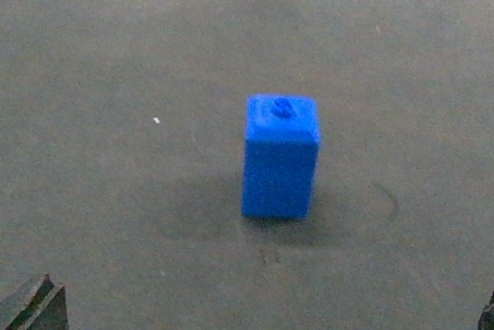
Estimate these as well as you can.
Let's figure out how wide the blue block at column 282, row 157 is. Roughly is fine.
44mm

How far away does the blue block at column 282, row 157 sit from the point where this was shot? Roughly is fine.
308mm

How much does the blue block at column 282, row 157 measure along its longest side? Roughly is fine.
82mm

